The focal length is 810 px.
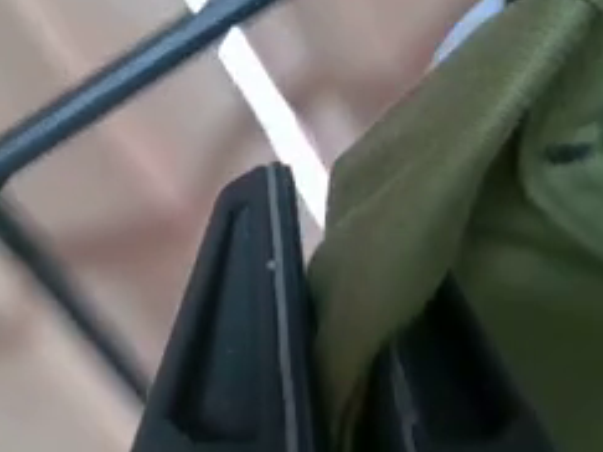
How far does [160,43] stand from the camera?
45.2cm

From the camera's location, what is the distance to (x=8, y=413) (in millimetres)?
730

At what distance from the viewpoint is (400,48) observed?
69.9cm

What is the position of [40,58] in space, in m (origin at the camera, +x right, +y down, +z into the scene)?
(-0.212, -0.135, 0.646)

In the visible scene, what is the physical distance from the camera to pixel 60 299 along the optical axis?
49.0 centimetres

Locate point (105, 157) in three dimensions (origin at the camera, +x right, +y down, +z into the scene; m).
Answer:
(-0.170, -0.058, 0.688)

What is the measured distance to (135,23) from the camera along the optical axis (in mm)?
608

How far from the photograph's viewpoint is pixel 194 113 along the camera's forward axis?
652 mm

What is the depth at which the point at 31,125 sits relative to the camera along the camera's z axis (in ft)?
1.491

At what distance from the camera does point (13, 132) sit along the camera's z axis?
454 mm

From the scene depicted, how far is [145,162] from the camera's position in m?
0.707
